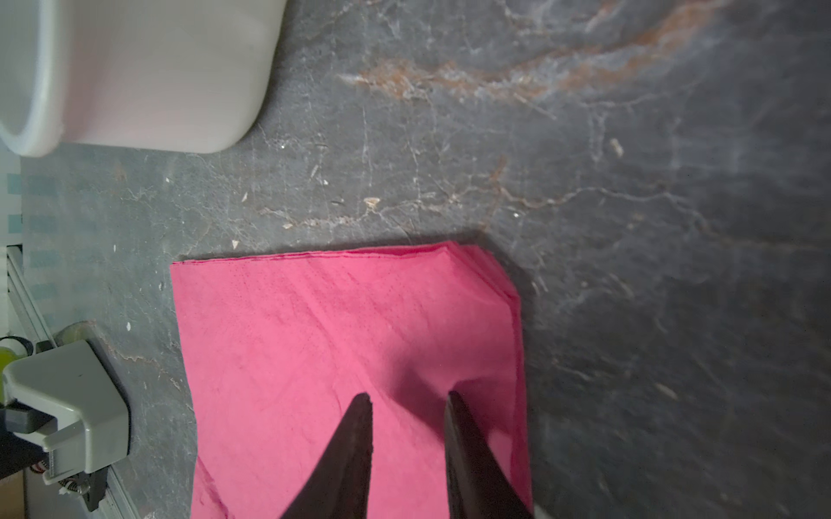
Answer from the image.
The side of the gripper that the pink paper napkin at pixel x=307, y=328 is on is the left.
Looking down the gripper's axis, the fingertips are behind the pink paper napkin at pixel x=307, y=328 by 36 millimeters.
